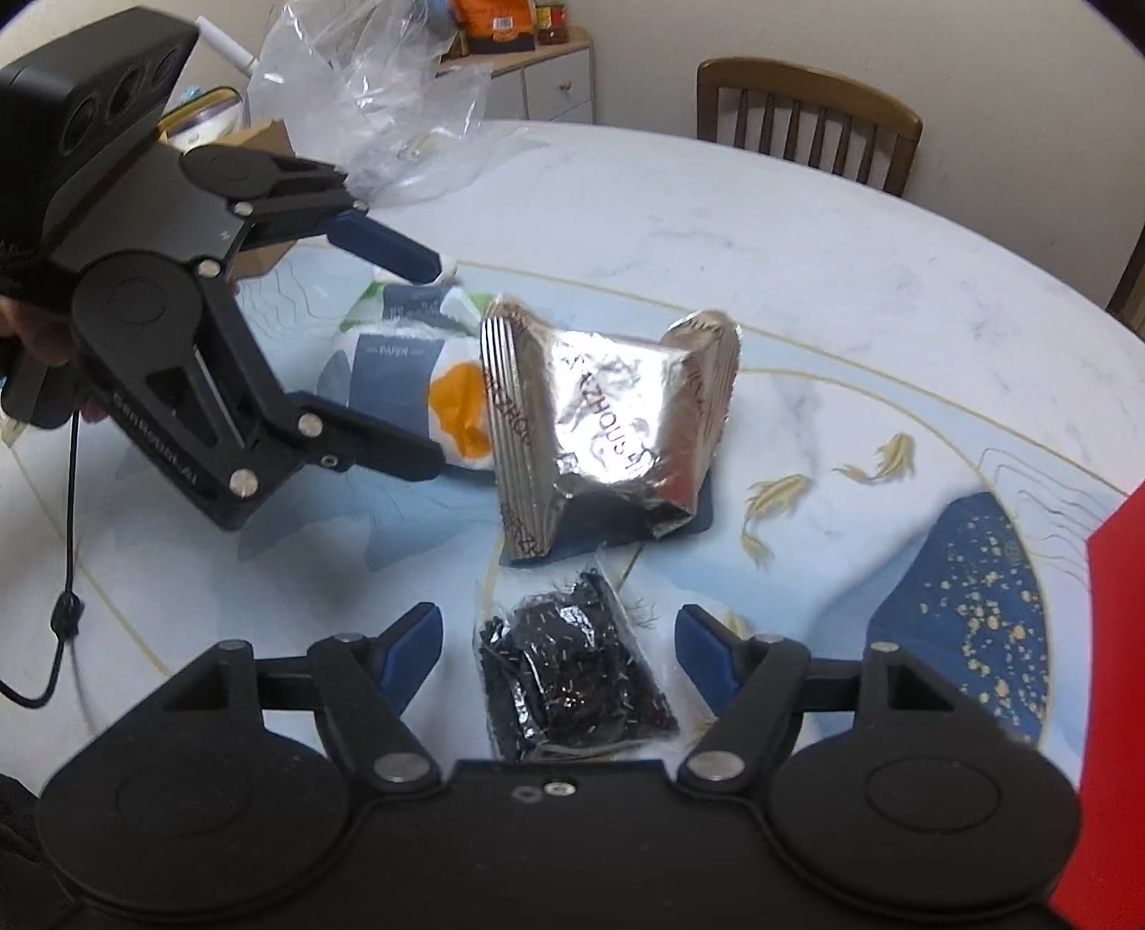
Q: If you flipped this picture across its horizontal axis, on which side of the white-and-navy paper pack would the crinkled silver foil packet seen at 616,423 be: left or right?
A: right
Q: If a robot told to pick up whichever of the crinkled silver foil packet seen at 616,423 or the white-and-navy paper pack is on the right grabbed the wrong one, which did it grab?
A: the white-and-navy paper pack
